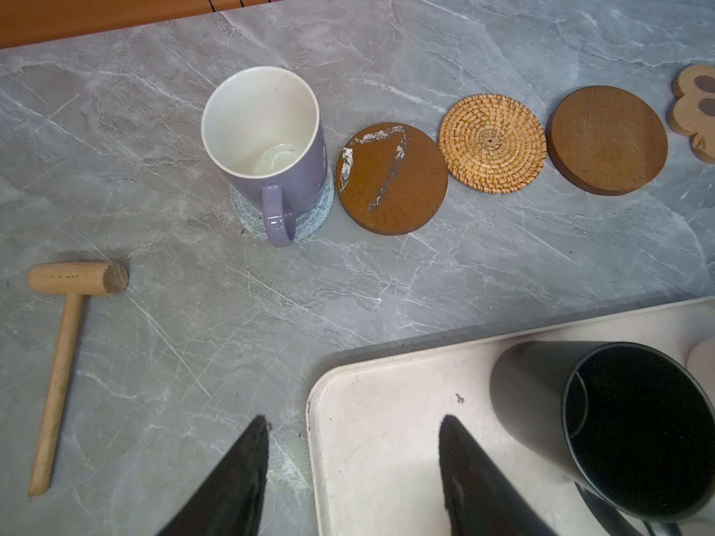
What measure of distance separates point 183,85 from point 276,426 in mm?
353

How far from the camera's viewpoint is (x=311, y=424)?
24.6 cm

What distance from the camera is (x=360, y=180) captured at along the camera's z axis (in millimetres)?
291

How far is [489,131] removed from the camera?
0.30 meters

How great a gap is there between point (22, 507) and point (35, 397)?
80mm

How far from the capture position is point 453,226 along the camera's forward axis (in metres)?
0.29

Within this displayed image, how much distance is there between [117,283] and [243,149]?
0.542ft

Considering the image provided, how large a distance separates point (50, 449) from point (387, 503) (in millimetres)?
280

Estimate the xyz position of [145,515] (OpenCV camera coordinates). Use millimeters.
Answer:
(-171, 188, 246)

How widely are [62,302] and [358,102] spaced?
34.8cm

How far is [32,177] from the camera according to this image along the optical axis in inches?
12.51

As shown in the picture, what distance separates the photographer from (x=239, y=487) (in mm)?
69

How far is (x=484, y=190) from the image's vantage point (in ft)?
0.95

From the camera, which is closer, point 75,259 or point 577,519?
point 577,519

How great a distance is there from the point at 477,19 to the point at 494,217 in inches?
9.04

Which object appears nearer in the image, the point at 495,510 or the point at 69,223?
the point at 495,510

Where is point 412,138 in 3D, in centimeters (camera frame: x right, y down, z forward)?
(5.5, -12.2, 29.9)

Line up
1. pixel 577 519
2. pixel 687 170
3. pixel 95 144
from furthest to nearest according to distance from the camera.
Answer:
pixel 95 144 → pixel 687 170 → pixel 577 519

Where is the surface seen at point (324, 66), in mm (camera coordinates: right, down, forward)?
(-38, -213, 336)

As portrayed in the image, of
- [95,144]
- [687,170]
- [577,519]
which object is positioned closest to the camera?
[577,519]

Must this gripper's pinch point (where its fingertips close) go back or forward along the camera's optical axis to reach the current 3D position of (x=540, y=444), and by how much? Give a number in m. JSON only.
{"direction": "forward", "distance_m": 0.098}

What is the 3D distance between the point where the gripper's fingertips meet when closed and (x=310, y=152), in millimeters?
176

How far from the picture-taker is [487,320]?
0.27 meters

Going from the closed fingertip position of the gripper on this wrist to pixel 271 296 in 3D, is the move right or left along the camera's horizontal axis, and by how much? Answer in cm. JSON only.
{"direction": "left", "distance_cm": 8.0}

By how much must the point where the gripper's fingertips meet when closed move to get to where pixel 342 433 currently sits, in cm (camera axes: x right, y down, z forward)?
(-1.3, 7.9, 15.5)

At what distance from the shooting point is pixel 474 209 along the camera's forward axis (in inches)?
11.53

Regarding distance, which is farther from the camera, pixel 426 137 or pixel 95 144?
pixel 95 144
